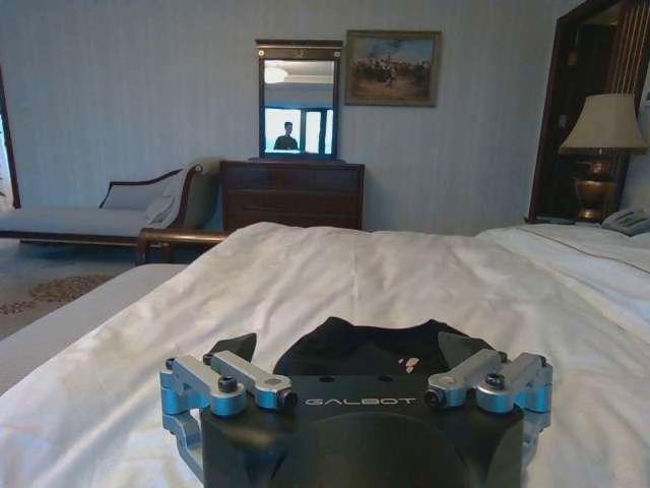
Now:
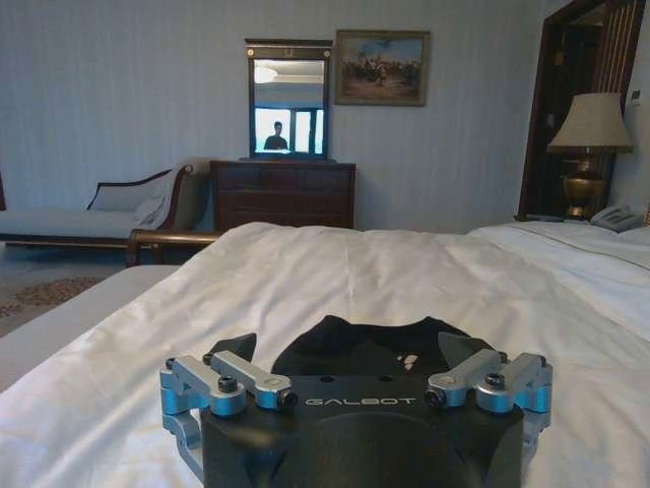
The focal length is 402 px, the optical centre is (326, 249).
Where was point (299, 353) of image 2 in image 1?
[300, 353]
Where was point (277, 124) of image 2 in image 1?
[287, 124]
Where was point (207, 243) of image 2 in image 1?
[215, 243]
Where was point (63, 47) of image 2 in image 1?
[77, 48]
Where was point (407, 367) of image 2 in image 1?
[409, 370]
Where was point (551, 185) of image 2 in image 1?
[563, 187]
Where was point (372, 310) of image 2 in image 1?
[376, 312]
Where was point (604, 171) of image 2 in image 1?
[617, 173]
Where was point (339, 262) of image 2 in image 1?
[345, 264]
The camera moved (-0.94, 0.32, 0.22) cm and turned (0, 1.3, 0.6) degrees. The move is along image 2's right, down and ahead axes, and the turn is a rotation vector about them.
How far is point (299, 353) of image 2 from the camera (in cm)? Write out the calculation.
Match in image 1: (300, 353)
Lens distortion: small
With the camera's turn undone = (300, 353) rotated by (0, -1.3, -0.6) degrees = (292, 353)
Shift in x = 292 − 299 = -7 px, too small to triangulate
Depth ≈ 61.3 cm
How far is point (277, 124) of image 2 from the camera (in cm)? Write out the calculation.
Match in image 1: (287, 124)
Lens distortion: small
With the camera's turn undone = (287, 124) rotated by (0, -1.3, -0.6) degrees = (276, 124)
Shift in x = 276 − 277 = -1 px, too small to triangulate
Depth ≈ 350.3 cm
